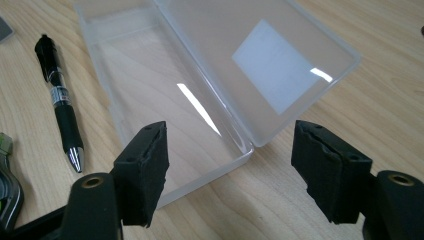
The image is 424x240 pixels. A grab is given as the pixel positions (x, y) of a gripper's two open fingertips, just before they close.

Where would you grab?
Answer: [[243, 106], [327, 63]]

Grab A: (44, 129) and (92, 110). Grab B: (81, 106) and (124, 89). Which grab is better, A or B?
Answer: A

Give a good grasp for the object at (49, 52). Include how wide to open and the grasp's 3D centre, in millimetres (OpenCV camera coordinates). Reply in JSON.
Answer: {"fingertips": [[39, 103], [84, 87]], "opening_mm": 34, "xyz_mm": [-118, -20, 171]}

